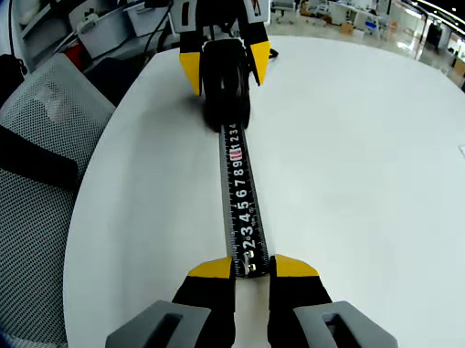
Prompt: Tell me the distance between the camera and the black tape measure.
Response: about 13 centimeters

